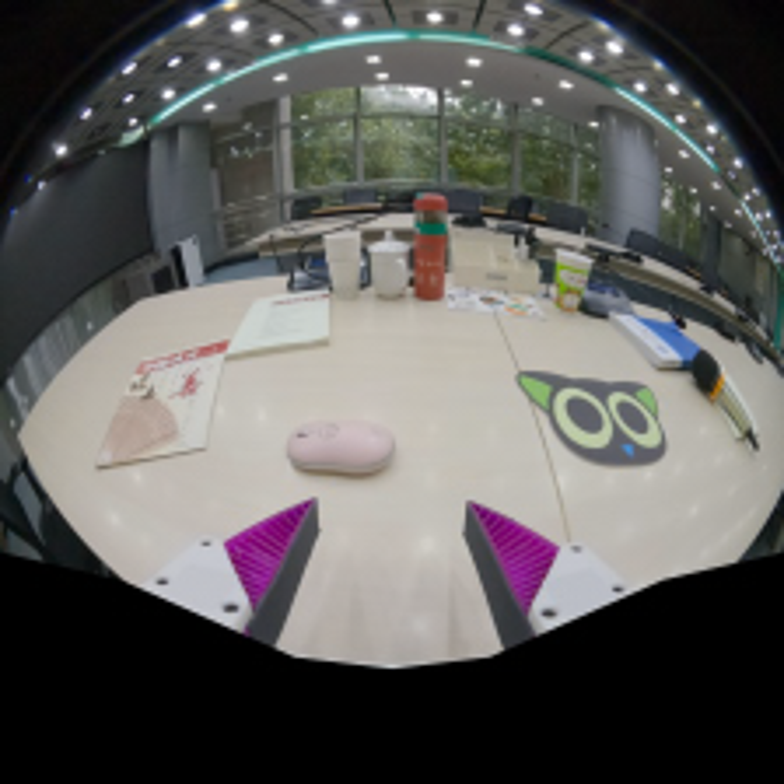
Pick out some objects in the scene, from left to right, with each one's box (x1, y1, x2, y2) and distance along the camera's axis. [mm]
red white booklet: [98, 340, 228, 466]; 351 mm
white paper notebook: [228, 290, 329, 357]; 536 mm
pink computer mouse: [287, 420, 396, 476]; 275 mm
white lidded mug: [326, 231, 360, 298]; 550 mm
white lidded mug: [368, 231, 410, 298]; 562 mm
red bottle: [413, 192, 448, 301]; 508 mm
colorful sticker sheet: [444, 287, 546, 318]; 621 mm
beige box: [452, 234, 539, 294]; 671 mm
cat face mouse pad: [518, 371, 665, 466]; 320 mm
green white cup: [556, 248, 592, 312]; 514 mm

